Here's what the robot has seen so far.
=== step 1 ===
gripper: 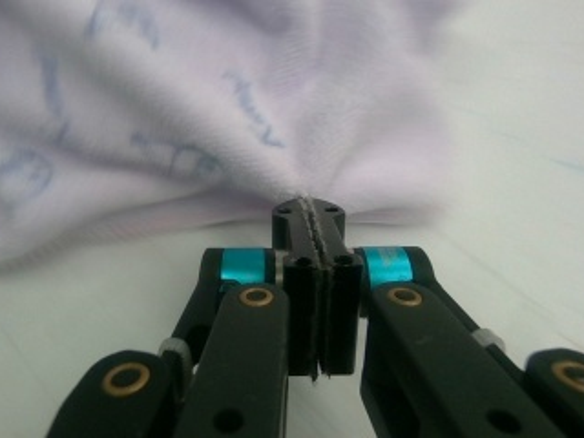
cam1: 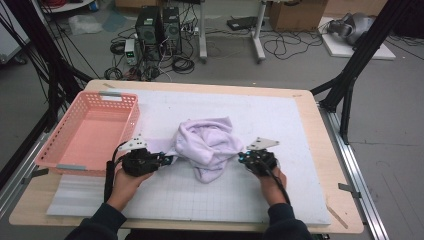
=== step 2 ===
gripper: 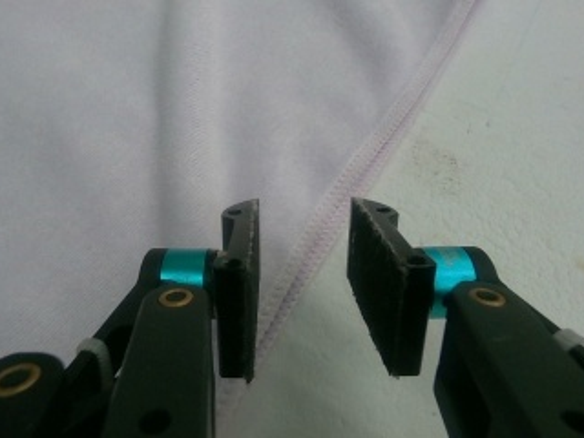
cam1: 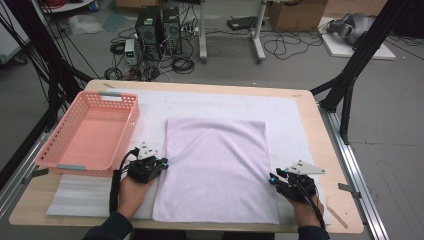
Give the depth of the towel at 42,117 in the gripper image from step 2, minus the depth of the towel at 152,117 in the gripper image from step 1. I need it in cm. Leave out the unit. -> 2.5
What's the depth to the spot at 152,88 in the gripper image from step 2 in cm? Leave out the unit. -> 17.4
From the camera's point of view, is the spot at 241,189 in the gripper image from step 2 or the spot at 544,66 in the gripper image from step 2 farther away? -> spot at 544,66 in the gripper image from step 2
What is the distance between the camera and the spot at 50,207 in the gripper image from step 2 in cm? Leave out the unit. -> 13.8
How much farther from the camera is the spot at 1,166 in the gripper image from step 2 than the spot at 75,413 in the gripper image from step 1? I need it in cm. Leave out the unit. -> 9.6
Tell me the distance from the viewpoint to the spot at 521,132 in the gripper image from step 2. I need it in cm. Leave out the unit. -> 17.6
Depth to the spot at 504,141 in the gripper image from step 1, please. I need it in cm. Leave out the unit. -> 17.0
